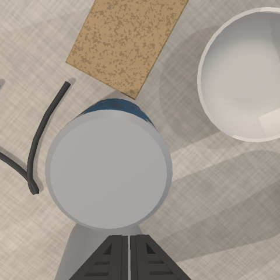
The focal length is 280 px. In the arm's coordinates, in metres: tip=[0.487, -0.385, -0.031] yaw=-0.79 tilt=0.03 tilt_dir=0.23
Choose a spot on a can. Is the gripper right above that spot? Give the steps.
Can: at (109, 167)
Spot straight below the gripper: (126, 182)
Gap right in the picture ≈ -0.009 m
Gap up in the picture ≈ 0.009 m
Picture right, in the arm's axes = (cos(yaw), sin(yaw)) = (cos(-0.79), sin(-0.79)) = (0.704, -0.710)
Picture up, in the arm's axes = (-sin(yaw), cos(yaw)) = (0.710, 0.704)
Move = gap right · picture right + gap up · picture up = -0.009 · (0.704, -0.710) + 0.009 · (0.710, 0.704) = (0.000, 0.013) m
Goal = tip + move = (0.487, -0.385) + (0.000, 0.013) = (0.487, -0.372) m
Length of the move = √(0.000² + 0.013²) = 0.013 m
Lined up (within 0.02 m)? 0.013 < 0.02, so yes
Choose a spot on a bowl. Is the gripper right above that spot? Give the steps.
Bowl: at (260, 74)
Spot straight below the gripper: (126, 182)
Gap right in the picture ≈ 0.124 m
Gap up in the picture ≈ 0.061 m
Picture right, in the arm's axes = (cos(yaw), sin(yaw)) = (cos(-0.79), sin(-0.79)) = (0.704, -0.710)
Picture up, in the arm's axes = (-sin(yaw), cos(yaw)) = (0.710, 0.704)
Move = gap right · picture right + gap up · picture up = 0.124 · (0.704, -0.710) + 0.061 · (0.710, 0.704) = (0.131, -0.045) m
Goal = tip + move = (0.487, -0.385) + (0.131, -0.045) = (0.618, -0.430) m
Length of the move = √(0.131² + (-0.045)²) = 0.139 m
Lined up (within 0.02 m)? 0.139 ≥ 0.02, so no
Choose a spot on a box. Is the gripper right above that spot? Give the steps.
Box: at (124, 41)
Spot straight below the gripper: (126, 182)
Gap right in the picture ≈ 0.000 m
Gap up in the picture ≈ 0.078 m
Picture right, in the arm's axes = (cos(yaw), sin(yaw)) = (cos(-0.79), sin(-0.79)) = (0.704, -0.710)
Picture up, in the arm's axes = (-sin(yaw), cos(yaw)) = (0.710, 0.704)
Move = gap right · picture right + gap up · picture up = 0.000 · (0.704, -0.710) + 0.078 · (0.710, 0.704) = (0.055, 0.055) m
Goal = tip + move = (0.487, -0.385) + (0.055, 0.055) = (0.542, -0.330) m
Length of the move = √(0.055² + 0.055²) = 0.078 m
Lined up (within 0.02 m)? 0.078 ≥ 0.02, so no
